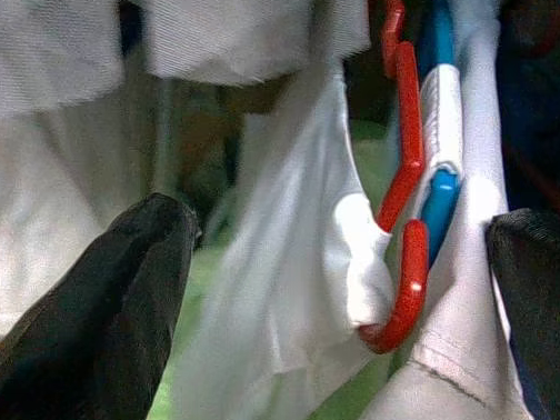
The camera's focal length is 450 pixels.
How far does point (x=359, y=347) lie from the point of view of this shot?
12.1 centimetres
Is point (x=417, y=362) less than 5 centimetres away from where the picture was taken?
no
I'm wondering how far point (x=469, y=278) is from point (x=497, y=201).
2.6 centimetres
